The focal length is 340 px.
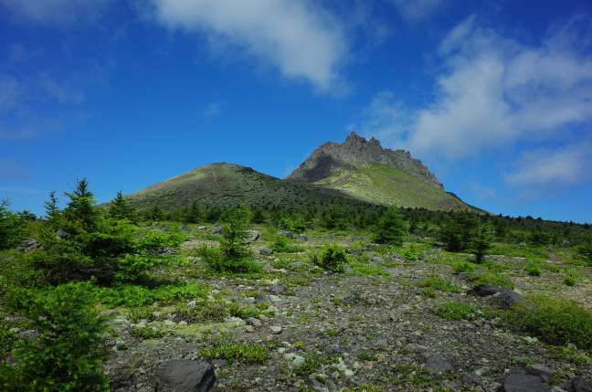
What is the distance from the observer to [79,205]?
37.9 ft

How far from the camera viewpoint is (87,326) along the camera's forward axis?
5422 millimetres

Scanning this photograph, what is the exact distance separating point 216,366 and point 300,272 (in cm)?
982

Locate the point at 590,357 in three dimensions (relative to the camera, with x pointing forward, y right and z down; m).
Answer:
(8.45, 7.22, 3.96)

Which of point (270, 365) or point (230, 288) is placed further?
point (230, 288)

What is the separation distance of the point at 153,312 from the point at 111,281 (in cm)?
300

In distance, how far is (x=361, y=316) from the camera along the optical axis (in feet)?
36.1

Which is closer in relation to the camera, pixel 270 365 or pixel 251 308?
pixel 270 365

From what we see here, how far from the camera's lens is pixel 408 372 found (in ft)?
25.2

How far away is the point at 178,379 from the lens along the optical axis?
6379 millimetres

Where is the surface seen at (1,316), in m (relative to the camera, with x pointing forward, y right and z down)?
(8.70, -7.43, 3.04)

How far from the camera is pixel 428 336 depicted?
31.7 feet

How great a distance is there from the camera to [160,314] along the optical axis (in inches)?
391

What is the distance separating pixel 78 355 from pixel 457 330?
973 cm

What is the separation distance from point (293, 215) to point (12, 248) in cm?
3623

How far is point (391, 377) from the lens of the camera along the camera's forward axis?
7.42 m

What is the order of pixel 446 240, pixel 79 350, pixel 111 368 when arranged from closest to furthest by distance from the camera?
pixel 79 350, pixel 111 368, pixel 446 240

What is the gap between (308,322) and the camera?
33.9ft

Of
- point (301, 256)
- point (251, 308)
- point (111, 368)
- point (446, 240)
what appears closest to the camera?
point (111, 368)

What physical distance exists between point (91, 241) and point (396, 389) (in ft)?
33.7

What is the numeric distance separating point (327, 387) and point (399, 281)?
32.2 feet

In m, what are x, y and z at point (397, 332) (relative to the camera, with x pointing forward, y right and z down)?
(9.90, 2.92, 3.91)

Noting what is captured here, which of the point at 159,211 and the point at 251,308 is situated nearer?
the point at 251,308
